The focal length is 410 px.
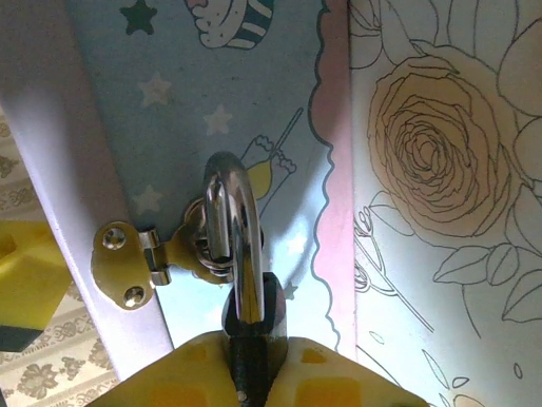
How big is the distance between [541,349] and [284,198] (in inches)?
2.55

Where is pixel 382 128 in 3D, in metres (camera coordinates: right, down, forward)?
(0.026, -0.018, 0.098)

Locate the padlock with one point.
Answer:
(236, 257)

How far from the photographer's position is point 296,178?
0.112m

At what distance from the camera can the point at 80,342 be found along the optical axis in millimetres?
796

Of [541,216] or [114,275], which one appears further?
[114,275]

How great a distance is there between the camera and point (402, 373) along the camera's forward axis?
125 mm

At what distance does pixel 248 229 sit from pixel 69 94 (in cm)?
4.7

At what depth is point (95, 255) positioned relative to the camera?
0.317ft

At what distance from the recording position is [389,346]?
12.7 cm

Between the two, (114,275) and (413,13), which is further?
(114,275)

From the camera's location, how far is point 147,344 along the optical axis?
113 mm

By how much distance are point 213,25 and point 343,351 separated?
0.373ft

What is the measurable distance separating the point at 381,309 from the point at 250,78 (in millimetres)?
77

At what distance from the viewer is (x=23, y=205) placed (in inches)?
31.36

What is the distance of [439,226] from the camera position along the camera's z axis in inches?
3.61

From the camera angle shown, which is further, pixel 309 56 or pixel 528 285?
pixel 309 56

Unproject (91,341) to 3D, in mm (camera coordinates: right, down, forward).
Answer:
(-361, 276, 803)
